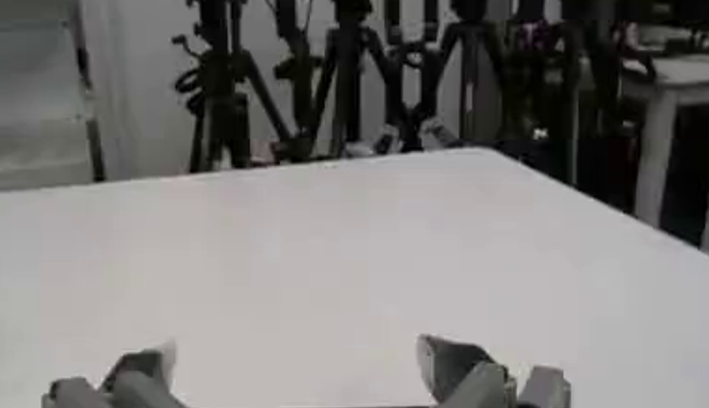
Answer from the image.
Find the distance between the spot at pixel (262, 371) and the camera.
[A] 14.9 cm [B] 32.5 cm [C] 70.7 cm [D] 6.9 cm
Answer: B
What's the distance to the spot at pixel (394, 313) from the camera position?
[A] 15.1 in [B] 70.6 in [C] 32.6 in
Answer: A
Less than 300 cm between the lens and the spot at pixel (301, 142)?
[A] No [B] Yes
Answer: B
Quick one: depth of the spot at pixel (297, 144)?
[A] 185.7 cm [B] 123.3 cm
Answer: B
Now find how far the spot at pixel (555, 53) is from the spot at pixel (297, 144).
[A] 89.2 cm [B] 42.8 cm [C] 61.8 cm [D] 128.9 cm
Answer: C
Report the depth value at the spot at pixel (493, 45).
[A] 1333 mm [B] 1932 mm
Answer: A
